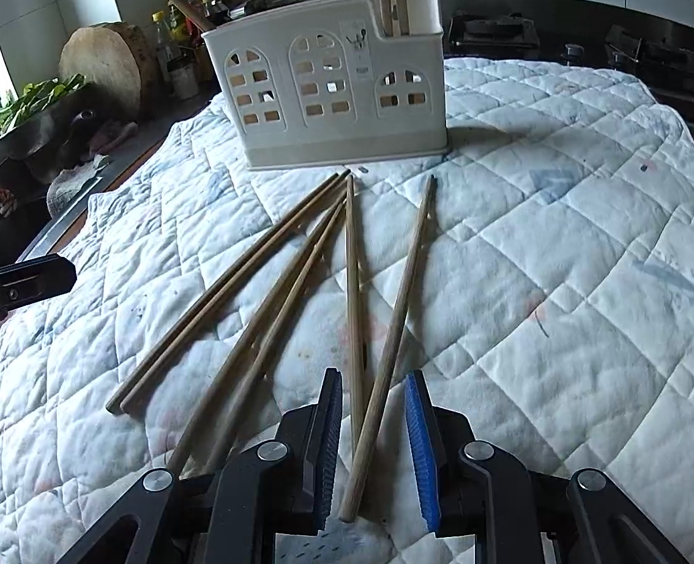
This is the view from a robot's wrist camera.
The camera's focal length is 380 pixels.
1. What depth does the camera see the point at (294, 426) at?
about 9.0 cm
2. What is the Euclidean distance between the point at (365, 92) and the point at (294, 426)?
about 25.9 cm
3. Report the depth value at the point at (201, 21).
about 23.7 cm
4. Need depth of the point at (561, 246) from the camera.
about 20.3 cm
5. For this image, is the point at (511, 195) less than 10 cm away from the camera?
no
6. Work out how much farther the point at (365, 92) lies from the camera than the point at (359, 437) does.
about 12.0 cm
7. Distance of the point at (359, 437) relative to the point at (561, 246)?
about 16.2 cm
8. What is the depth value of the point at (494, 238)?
about 22.0 cm
